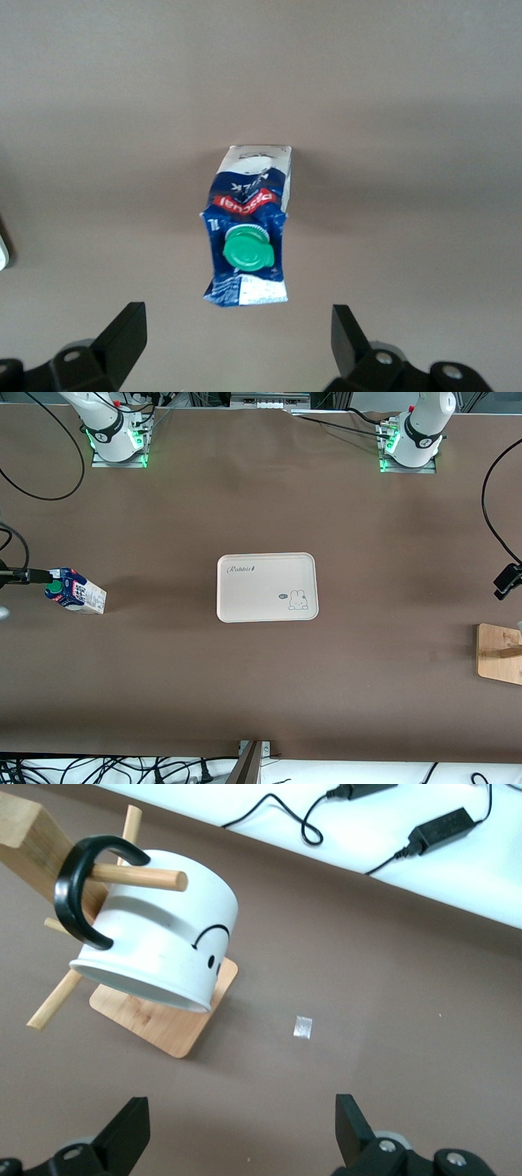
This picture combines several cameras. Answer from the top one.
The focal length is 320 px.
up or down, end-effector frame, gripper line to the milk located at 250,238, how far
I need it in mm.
28 mm up
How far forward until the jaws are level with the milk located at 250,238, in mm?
46 mm
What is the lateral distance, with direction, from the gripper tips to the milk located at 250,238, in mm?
3 mm right
